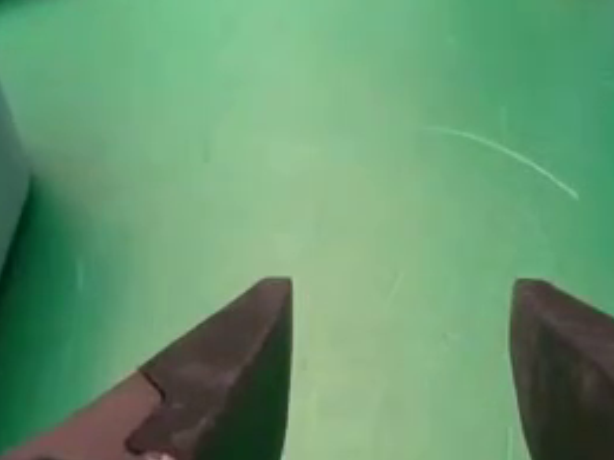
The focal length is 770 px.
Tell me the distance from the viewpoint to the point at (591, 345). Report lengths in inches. Its depth is about 3.2 in.
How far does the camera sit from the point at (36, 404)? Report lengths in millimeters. 267 mm or so.
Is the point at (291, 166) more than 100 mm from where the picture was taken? yes
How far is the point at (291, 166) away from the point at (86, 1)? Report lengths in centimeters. Approximately 15.8 cm.
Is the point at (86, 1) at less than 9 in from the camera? no
